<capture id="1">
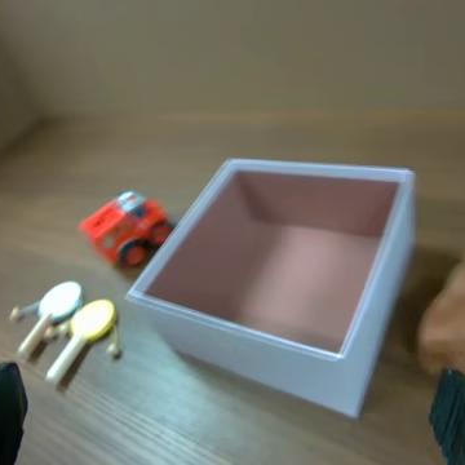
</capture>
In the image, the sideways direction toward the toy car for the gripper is left.
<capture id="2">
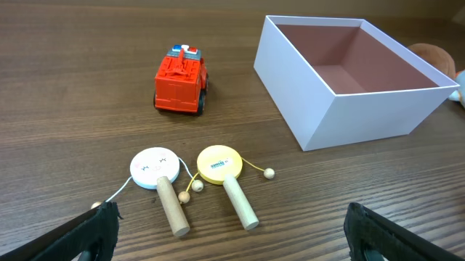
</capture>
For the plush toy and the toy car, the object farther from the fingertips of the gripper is the plush toy.
